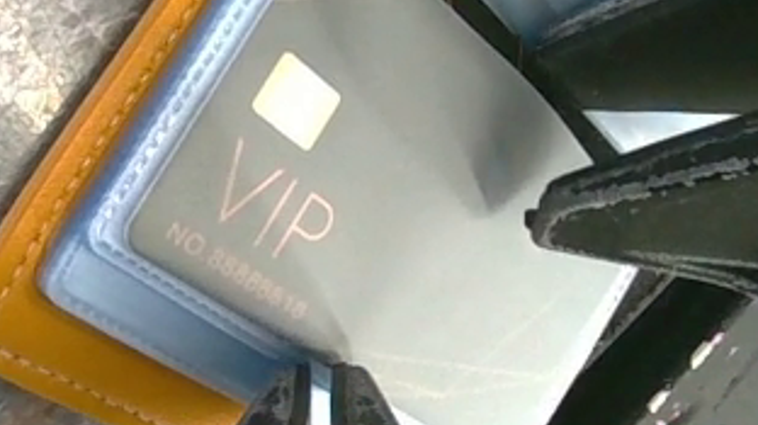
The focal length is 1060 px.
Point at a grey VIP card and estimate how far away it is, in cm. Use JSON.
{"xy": [375, 149], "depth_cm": 14.0}
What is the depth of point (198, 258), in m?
0.131
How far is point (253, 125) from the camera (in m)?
0.129
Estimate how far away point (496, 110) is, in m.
0.149
